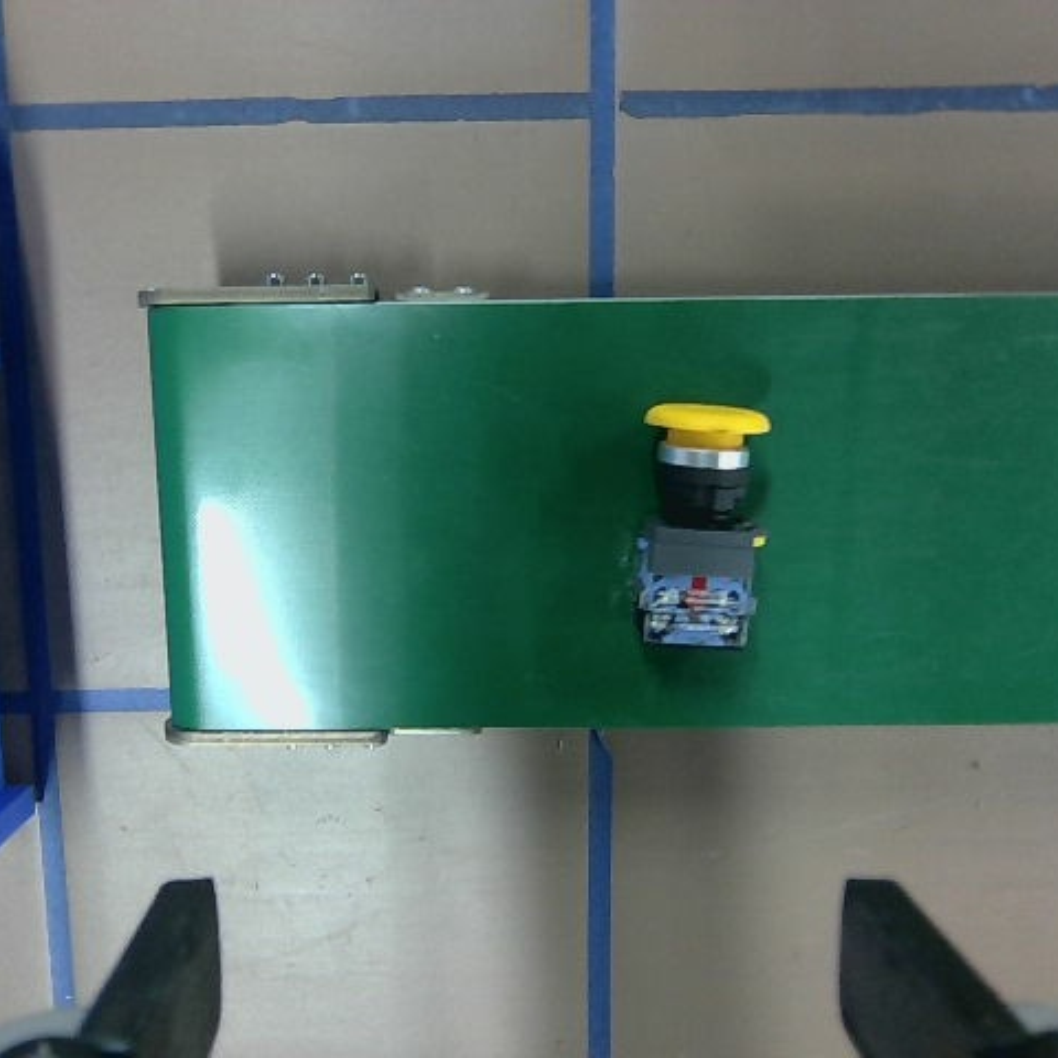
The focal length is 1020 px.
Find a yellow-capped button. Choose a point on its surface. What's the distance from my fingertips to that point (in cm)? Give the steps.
Where the fingertips would meet: pixel (539, 899), depth ~ 16.0 cm
Yellow-capped button: pixel (715, 428), depth ~ 34.0 cm
Ahead = object depth - fingertip depth = 34.0 - 16.0 = 18.0 cm
Right of the fingertips ~ 7.2 cm
Down from the fingertips ~ -9.2 cm
Total distance = sqrt(ahead**2 + right**2 + down**2) = sqrt(18.0**2 + 7.2**2 + (-9.2)**2) = 21.5 cm
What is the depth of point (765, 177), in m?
0.406
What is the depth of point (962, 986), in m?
0.115
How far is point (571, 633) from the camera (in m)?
0.364
